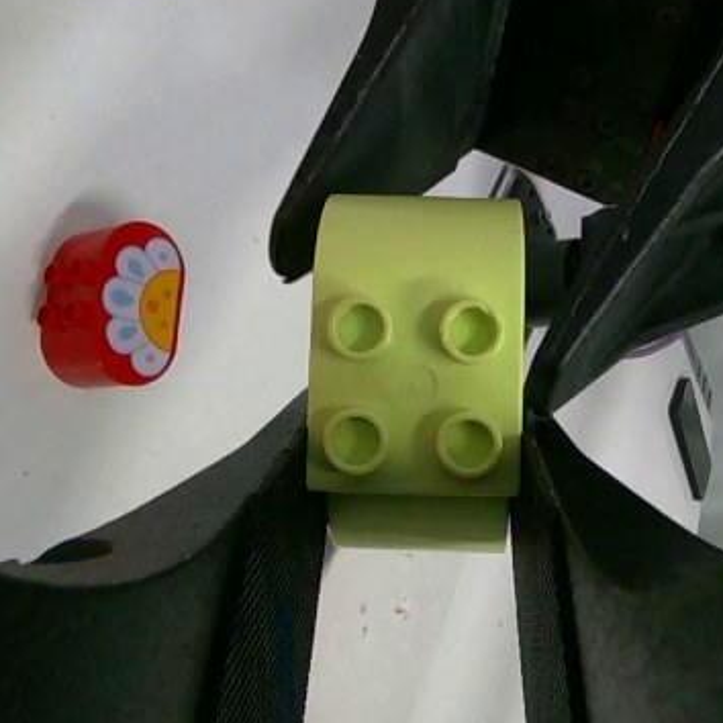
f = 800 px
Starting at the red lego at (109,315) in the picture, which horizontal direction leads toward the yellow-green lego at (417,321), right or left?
Right
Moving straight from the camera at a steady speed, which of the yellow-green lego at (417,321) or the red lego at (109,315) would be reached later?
The red lego
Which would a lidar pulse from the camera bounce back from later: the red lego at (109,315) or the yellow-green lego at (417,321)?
The red lego
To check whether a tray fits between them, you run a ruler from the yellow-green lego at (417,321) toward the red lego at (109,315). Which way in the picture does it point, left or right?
Left
